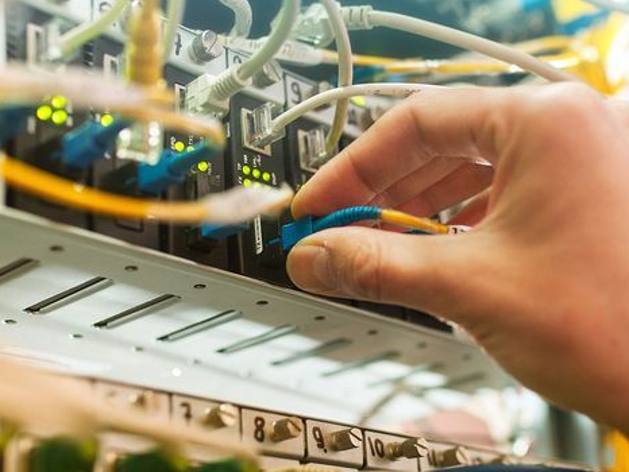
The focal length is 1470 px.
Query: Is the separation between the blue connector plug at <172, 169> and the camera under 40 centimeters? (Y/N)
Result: N
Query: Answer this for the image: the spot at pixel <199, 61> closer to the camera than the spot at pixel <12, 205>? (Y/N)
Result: N
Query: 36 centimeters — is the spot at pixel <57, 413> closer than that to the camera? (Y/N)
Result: N
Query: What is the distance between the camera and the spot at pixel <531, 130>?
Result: The spot at pixel <531, 130> sits about 62.2 centimeters away.
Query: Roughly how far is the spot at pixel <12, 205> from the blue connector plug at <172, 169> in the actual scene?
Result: Roughly 8.6 centimeters.
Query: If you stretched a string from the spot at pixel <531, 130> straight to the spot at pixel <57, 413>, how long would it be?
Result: Looks like 24.5 centimeters.
